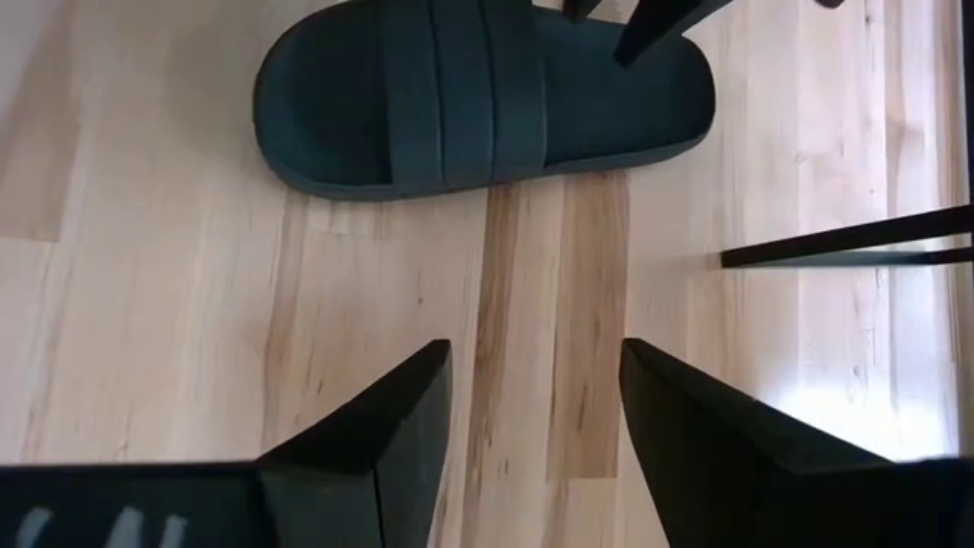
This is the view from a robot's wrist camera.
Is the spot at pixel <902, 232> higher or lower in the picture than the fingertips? In the picture, the spot at pixel <902, 232> appears higher than the fingertips.
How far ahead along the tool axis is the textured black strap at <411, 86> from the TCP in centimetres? In the gripper's forward direction, the gap from the tips to the textured black strap at <411, 86> measures 12.7 centimetres.
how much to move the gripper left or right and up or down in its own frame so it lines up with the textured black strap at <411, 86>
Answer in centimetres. Aligning the claw with the textured black strap at <411, 86> in the gripper's frame takes 4.7 centimetres to the left and 5.7 centimetres up.
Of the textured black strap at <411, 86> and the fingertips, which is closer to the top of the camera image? The textured black strap at <411, 86> is nearer the top of the camera image than the fingertips.
